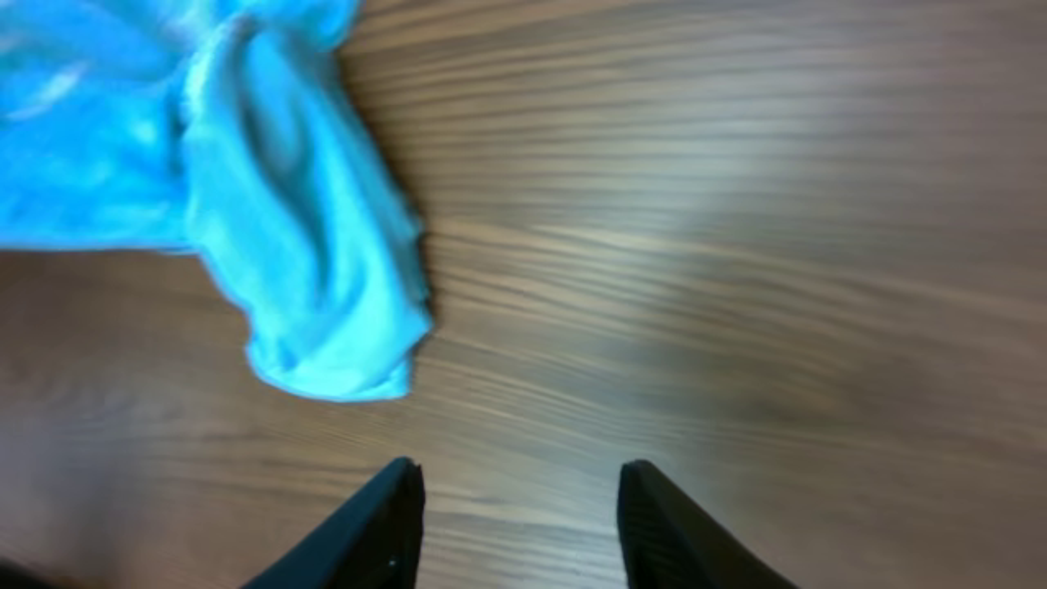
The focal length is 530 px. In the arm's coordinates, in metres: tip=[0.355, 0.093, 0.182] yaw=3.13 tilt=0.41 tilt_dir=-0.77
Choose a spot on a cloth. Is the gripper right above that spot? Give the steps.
Cloth: at (213, 98)
Going straight down, the gripper lands at: (631, 308)
Error right in the image: about -0.202 m
Error up in the image: about 0.104 m
Image right, in the arm's axes = (cos(yaw), sin(yaw)) = (cos(3.13), sin(3.13)) = (-1.000, 0.012)
Image up, in the arm's axes = (-sin(yaw), cos(yaw)) = (-0.012, -1.000)
Move = error right * image right + error up * image up = -0.202 * (-1.000, 0.012) + 0.104 * (-0.012, -1.000) = (0.201, -0.106) m
Target = tip + move = (0.355, 0.093) + (0.201, -0.106) = (0.556, -0.013) m
Distance to move = sqrt(0.201^2 + (-0.106)^2) = 0.227 m
Lined up (within 0.02 m)? 0.227 >= 0.02, so no
